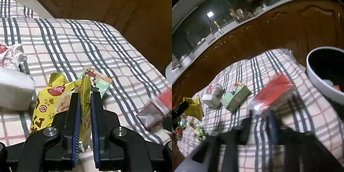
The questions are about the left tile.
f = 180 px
[request] Can you tell me whether the spot at (65,10) or the spot at (28,22) is closer to the camera?
[reply] the spot at (28,22)
[request] Please give distance of the yellow wrapper at pixel (54,102) from the spot at (65,10).
[reply] 120.6 cm
[request] From where this photo was taken, how far away is the yellow wrapper at pixel (54,102)?
[reply] 14.6 cm
[request] Is the spot at (3,82) less than 8.4 cm out from the lens?
[reply] no
[request] Of the spot at (44,126) and the spot at (31,83), which one is farther from the camera?
[reply] the spot at (31,83)
[request] How far is it from the spot at (31,83) over to the spot at (3,82)?
[reply] 3.4 cm
[request] The spot at (55,16) or the spot at (70,1): which one is farther away from the camera?
[reply] the spot at (55,16)
